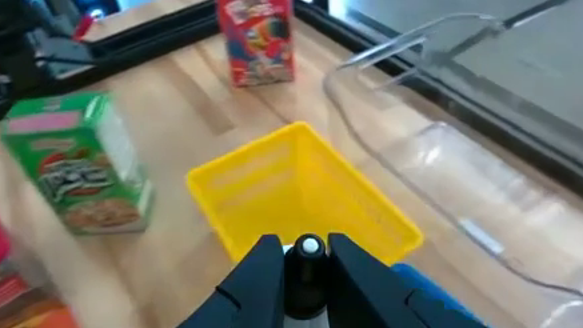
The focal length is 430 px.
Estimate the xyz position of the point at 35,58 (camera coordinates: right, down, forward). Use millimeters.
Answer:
(-309, -128, 512)

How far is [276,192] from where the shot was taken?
38.3 cm

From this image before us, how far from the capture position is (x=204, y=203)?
31.9cm

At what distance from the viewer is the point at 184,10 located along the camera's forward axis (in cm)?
63.5

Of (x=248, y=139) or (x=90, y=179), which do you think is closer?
(x=90, y=179)

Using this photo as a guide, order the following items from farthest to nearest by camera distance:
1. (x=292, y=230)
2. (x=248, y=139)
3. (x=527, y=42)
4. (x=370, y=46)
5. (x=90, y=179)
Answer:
(x=527, y=42) > (x=370, y=46) > (x=248, y=139) > (x=292, y=230) > (x=90, y=179)

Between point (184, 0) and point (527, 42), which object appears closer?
point (184, 0)

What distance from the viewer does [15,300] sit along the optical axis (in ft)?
0.66

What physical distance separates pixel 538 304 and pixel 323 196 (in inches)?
6.78

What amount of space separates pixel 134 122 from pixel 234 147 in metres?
0.13

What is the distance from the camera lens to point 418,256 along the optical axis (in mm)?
333

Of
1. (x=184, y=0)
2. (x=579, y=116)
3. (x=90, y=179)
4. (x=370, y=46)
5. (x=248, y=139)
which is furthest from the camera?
(x=579, y=116)

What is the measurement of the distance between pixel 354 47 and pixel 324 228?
0.28 metres

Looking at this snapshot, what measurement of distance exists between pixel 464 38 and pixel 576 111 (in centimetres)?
60.8

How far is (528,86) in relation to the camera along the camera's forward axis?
5.885 ft

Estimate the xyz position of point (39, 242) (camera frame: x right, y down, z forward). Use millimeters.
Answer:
(-226, 70, 373)

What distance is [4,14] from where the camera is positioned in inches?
17.85

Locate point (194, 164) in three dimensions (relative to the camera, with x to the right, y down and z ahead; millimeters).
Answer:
(-97, 1, 429)

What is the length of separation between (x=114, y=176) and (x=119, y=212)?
42mm

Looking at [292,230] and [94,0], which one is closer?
[292,230]

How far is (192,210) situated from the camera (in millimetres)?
387

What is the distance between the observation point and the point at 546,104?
1.70 m

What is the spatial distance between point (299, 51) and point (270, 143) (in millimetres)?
240
